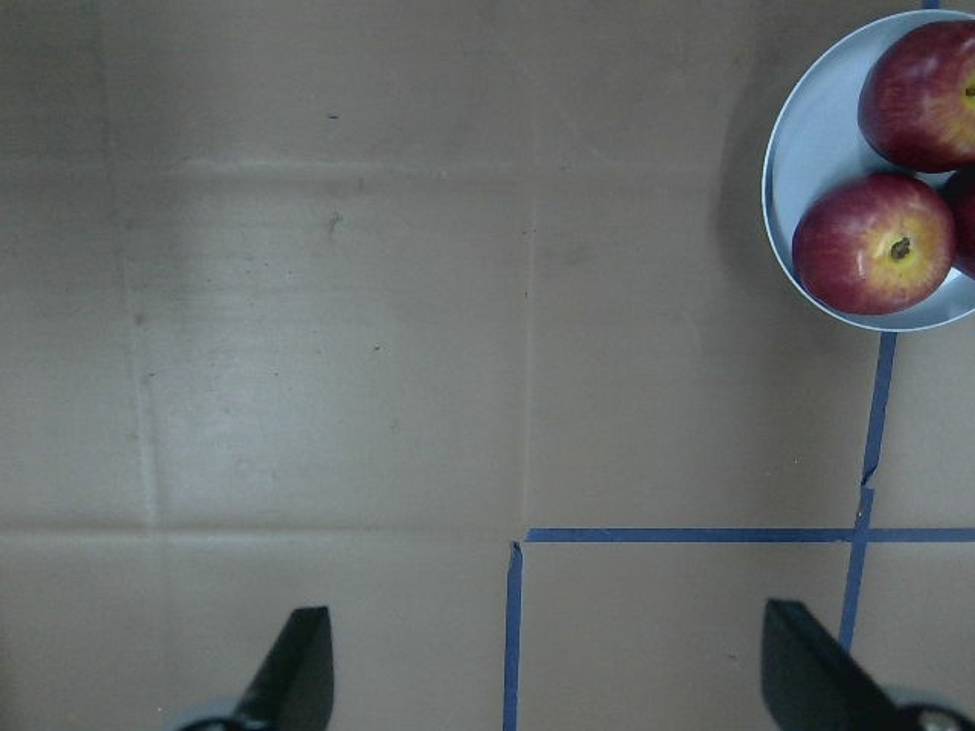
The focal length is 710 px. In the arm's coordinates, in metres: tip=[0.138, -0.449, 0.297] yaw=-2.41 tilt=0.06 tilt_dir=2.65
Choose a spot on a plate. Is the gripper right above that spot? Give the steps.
Plate: at (817, 151)
Where the gripper would land: (503, 384)
Error right in the picture ≈ 0.191 m
Error up in the picture ≈ 0.139 m
Picture right, in the arm's axes = (cos(yaw), sin(yaw)) = (cos(-2.41), sin(-2.41)) = (-0.744, -0.668)
Picture up, in the arm's axes = (-sin(yaw), cos(yaw)) = (0.668, -0.744)
Move = error right · picture right + error up · picture up = 0.191 · (-0.744, -0.668) + 0.139 · (0.668, -0.744) = (-0.049, -0.231) m
Target = tip + move = (0.138, -0.449) + (-0.049, -0.231) = (0.089, -0.680) m
Length of the move = √((-0.049)² + (-0.231)²) = 0.236 m
Lined up (within 0.02 m)? 0.236 ≥ 0.02, so no
